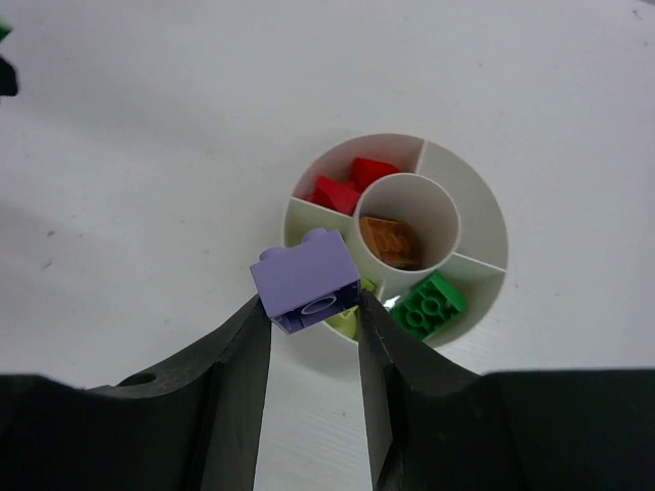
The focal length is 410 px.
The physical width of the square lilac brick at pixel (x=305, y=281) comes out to 3.1 cm.
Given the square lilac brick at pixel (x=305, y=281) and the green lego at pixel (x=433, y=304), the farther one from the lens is the green lego.
